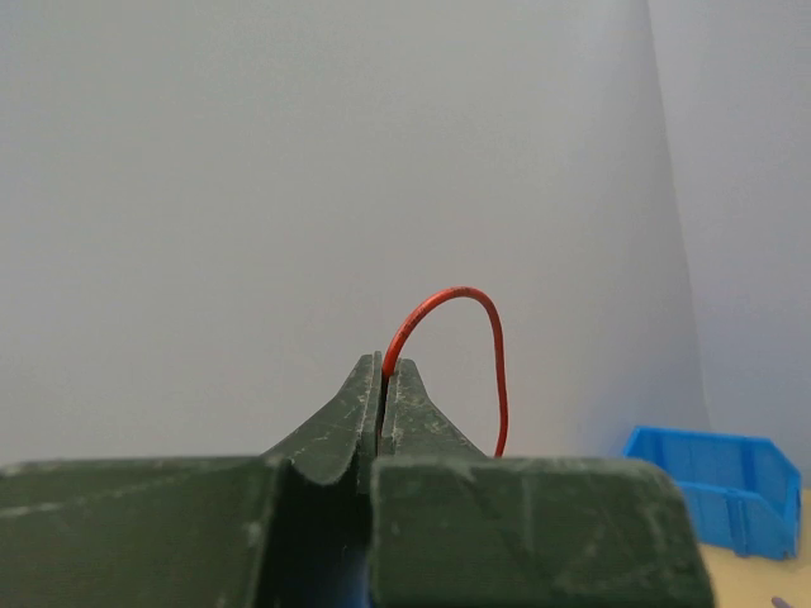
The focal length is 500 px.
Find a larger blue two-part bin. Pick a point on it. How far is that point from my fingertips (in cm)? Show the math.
Where the fingertips would meet: pixel (389, 365), depth ~ 14.9 cm
Larger blue two-part bin: pixel (755, 522), depth ~ 69.3 cm
Ahead = object depth - fingertip depth = 69.3 - 14.9 = 54.4 cm
Right of the fingertips ~ 49.6 cm
Down from the fingertips ~ 28.3 cm
Total distance = sqrt(ahead**2 + right**2 + down**2) = sqrt(54.4**2 + 49.6**2 + 28.3**2) = 78.9 cm
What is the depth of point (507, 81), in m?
0.732
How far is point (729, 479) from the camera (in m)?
0.824
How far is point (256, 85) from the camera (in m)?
0.602
